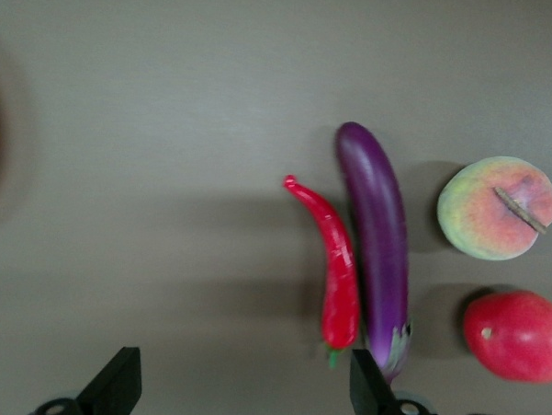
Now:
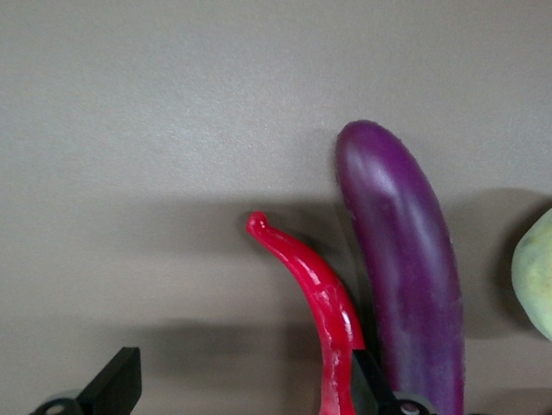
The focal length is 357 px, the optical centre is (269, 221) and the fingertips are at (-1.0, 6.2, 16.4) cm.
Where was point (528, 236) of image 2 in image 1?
[445, 188]
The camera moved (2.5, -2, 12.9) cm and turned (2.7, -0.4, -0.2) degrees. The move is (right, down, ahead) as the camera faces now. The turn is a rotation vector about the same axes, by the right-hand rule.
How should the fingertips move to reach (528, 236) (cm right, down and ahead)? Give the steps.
Match in image 1: (445, 188)
Lens distortion: small
Corrected for the turn = (445, 188) rotated by (-2.7, 0.4, 0.2) degrees = (448, 205)
Parallax in x = 448 - 528 = -80 px
Pixels from centre = 448 - 269 = 179 px
Depth = (focal length · move right - pixels from centre · move ahead) / parallax = (357 · 2.5 - 179 · 12.9) / (-80) = (892.5 - 2309.1) / (-80) = -1416.6 / (-80) = 17.7 cm
Right of the camera ≈ 13.0 cm
Down from the camera ≈ 0.7 cm
From the fingertips = (right, down, depth) - fingertips = (13.0, 0.7, 17.7) - (-1.0, 6.2, 16.4) = (14.0, -5.5, 1.3) cm
Is that point where the fingertips would close? no
